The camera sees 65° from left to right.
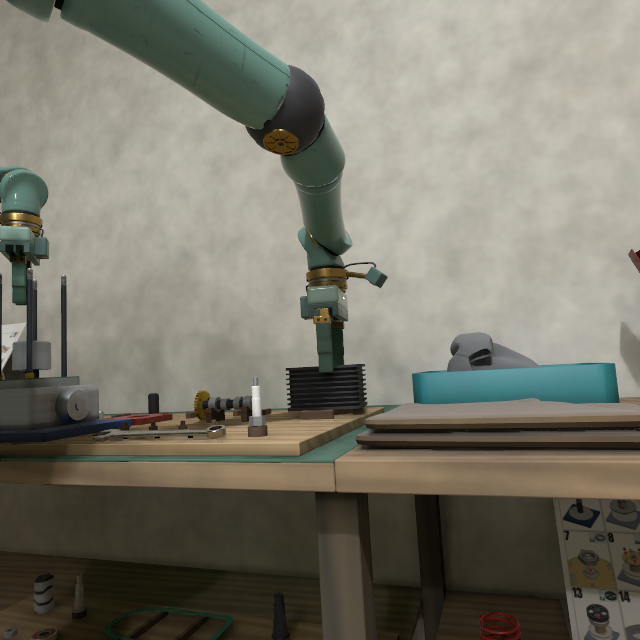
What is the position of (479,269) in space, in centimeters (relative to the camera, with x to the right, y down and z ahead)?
(34.2, -10.8, 107.0)

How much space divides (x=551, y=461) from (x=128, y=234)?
127.0cm

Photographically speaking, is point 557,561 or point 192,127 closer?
point 557,561

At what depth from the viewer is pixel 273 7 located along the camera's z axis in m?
1.29

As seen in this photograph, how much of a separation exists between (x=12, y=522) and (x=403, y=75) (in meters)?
1.61

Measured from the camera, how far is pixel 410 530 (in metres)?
1.08

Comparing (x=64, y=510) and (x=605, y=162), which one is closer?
(x=605, y=162)

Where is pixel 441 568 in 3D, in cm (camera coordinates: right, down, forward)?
(24.2, 49.4, 99.4)

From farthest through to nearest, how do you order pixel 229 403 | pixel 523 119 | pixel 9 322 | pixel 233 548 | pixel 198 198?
1. pixel 9 322
2. pixel 198 198
3. pixel 233 548
4. pixel 523 119
5. pixel 229 403

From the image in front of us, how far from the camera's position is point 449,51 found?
1.13 m

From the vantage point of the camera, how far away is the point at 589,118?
102.1cm

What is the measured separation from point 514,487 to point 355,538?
0.527ft

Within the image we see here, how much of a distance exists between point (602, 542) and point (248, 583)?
0.72 metres

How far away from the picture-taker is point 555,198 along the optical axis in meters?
1.03

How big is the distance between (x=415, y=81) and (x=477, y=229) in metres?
0.38

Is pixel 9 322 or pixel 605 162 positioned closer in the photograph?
pixel 605 162

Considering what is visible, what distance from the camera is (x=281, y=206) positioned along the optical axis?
4.065 feet

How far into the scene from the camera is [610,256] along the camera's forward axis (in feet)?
3.25

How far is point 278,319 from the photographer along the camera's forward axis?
121.8cm

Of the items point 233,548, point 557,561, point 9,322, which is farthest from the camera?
point 9,322

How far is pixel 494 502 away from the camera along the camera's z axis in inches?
40.35

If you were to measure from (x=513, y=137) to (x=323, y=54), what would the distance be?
1.677ft

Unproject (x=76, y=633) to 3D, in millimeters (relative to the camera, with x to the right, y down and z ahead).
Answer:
(-442, 570, 908)
